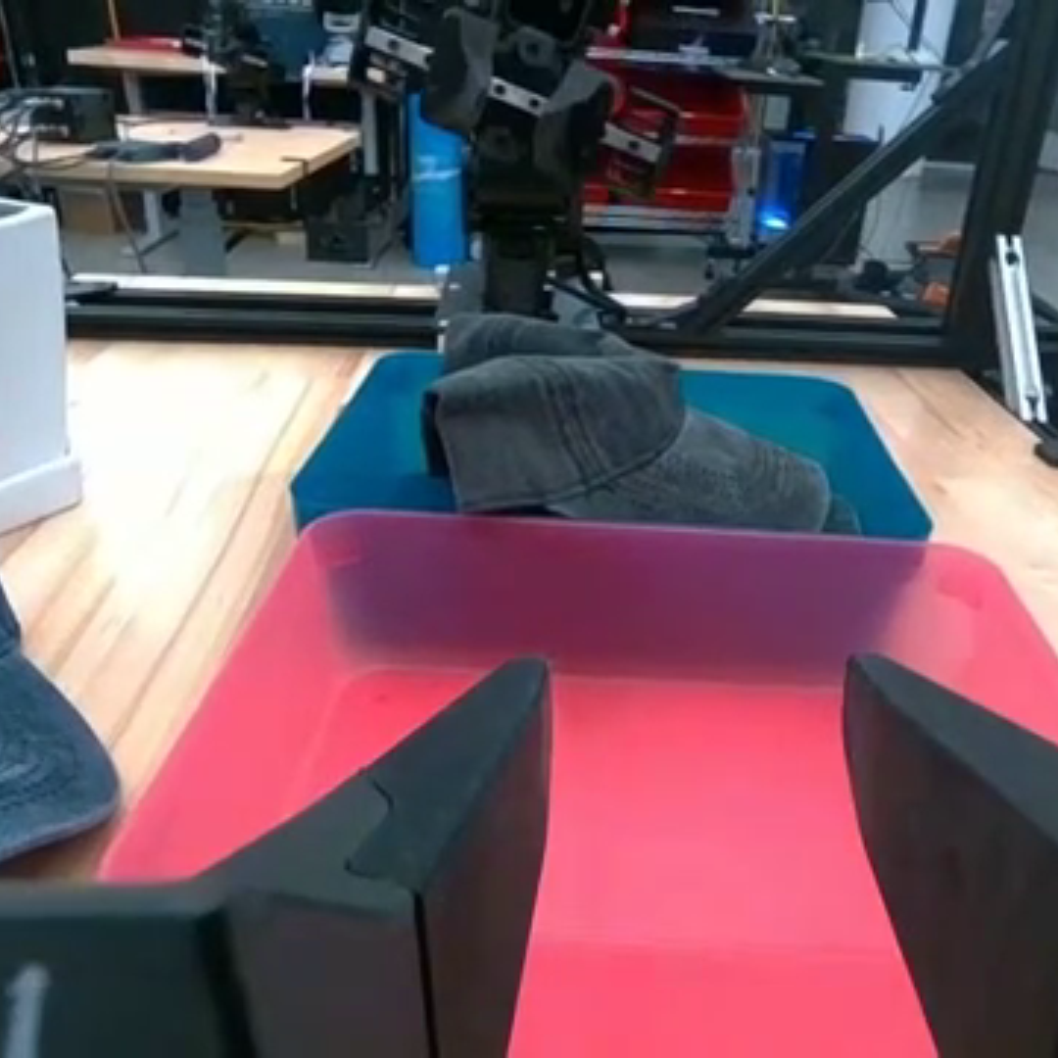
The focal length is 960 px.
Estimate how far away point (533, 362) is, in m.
0.36
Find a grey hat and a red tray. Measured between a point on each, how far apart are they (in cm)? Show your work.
Grey hat: pixel (571, 436), depth ≈ 35.6 cm
Red tray: pixel (709, 936), depth ≈ 27.8 cm
Gap across the image ≈ 16.1 cm
Depth gap = 35.6 − 27.8 = 7.8 cm
Distance = √(gap across the image² + depth gap²) = √(16.1² + 7.8²) = 17.9 cm
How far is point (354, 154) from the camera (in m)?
2.47
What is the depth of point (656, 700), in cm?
37.2
